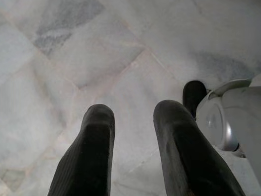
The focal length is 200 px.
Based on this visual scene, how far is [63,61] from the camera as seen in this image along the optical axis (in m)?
0.651

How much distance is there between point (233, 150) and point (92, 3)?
56.9cm

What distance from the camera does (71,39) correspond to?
644 mm

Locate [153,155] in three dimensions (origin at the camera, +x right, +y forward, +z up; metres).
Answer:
(0.072, 0.643, -0.182)

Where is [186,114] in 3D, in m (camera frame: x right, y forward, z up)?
(0.024, 0.088, -0.007)

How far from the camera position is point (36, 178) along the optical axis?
2.263ft

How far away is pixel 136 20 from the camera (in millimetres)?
621

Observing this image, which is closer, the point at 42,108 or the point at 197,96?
the point at 197,96

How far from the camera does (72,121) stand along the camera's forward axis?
663mm

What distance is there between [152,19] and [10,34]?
0.473 metres

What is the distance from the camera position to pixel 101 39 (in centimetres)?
63.5

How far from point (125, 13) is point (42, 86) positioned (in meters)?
0.357

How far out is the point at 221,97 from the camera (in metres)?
0.309

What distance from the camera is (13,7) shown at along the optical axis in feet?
2.156

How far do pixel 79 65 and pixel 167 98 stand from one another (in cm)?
29.7

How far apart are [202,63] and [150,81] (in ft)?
0.528

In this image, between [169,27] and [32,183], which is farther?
[32,183]

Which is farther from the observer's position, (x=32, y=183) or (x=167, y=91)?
(x=32, y=183)

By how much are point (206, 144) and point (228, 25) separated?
62.6 centimetres

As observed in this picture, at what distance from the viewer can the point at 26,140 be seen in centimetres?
68.5

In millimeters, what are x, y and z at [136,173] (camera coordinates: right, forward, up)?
(21, 652, -243)
